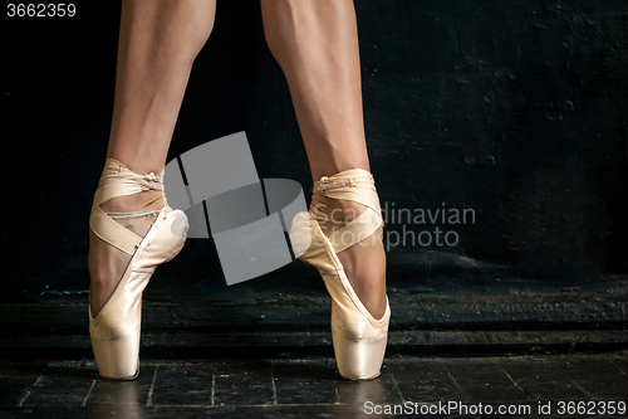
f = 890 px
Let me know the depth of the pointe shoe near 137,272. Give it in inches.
Approximately 39.9 in
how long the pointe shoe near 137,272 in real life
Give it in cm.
Approximately 23.0 cm
